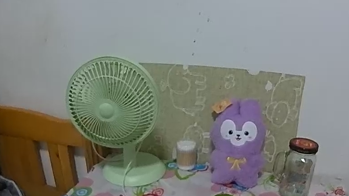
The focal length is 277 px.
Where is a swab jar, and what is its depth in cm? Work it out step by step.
Location: (186, 155)
Opposite edges: (186, 140), (186, 170)
Size in pixels = 170 − 140 = 30 px
True size ≈ 8.7 cm
Depth = focal length × true size ÷ size in pixels = 277 × 8.7 ÷ 30 = 80.3 cm
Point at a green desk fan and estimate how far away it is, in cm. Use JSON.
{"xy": [118, 119], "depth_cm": 58.5}
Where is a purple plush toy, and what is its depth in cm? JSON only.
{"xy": [237, 142], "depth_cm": 67.3}
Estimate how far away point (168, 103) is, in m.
0.78
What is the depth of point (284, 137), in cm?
73.8
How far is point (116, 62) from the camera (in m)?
0.56
